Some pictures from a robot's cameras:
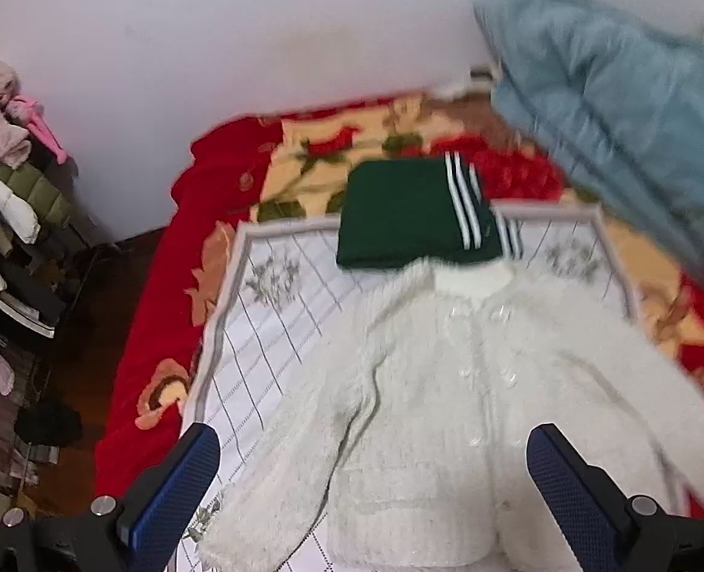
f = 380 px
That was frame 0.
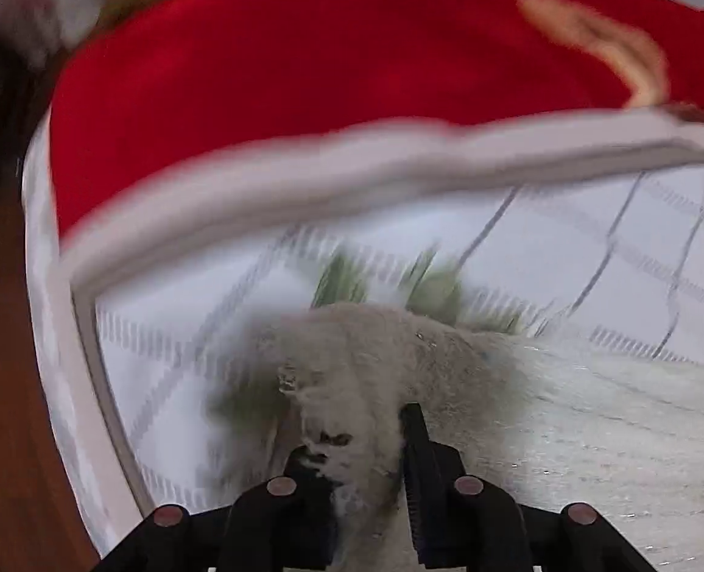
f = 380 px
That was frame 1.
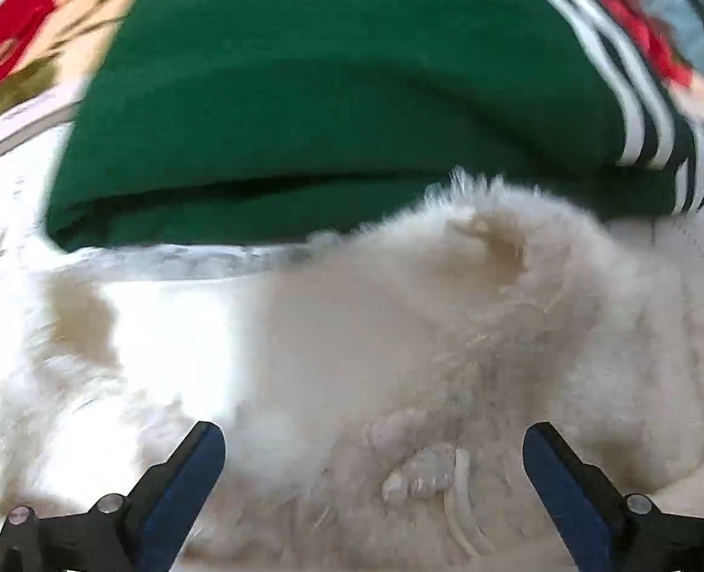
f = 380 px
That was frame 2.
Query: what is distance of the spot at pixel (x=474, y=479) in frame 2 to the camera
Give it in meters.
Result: 0.115 m
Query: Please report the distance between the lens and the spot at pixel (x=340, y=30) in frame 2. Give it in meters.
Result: 0.116 m
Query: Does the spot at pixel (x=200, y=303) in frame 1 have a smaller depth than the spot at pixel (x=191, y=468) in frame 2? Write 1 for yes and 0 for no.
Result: 0
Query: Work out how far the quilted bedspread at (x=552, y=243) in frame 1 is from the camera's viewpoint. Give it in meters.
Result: 0.128 m
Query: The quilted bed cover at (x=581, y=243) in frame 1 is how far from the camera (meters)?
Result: 0.128 m
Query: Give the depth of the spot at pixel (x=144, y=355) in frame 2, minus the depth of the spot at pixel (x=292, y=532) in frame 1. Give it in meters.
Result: 0.062 m
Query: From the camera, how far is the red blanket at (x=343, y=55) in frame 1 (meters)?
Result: 0.142 m
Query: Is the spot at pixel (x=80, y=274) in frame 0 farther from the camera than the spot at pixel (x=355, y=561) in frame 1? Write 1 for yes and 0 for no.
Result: 1
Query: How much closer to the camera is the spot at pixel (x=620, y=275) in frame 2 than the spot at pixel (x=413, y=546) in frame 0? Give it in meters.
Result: 0.281 m
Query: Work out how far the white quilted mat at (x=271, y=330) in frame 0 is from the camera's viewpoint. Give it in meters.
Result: 0.706 m
